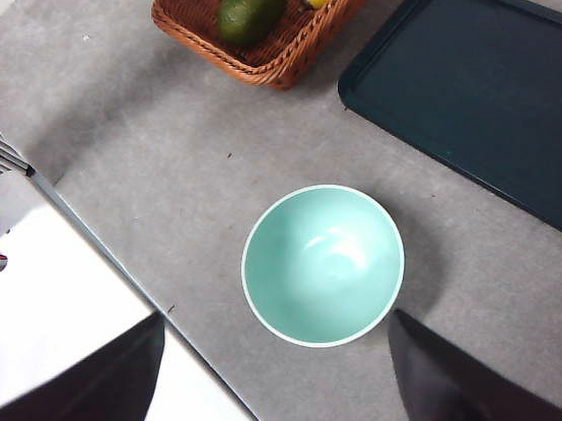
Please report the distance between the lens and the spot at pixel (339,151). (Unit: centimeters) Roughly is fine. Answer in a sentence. The depth is 42 centimetres.
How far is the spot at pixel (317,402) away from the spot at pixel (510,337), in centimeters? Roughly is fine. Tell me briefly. 15 centimetres
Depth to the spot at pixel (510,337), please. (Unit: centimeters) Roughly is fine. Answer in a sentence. It's roughly 32 centimetres from the lens.
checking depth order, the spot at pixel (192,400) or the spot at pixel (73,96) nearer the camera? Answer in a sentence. It's the spot at pixel (192,400).
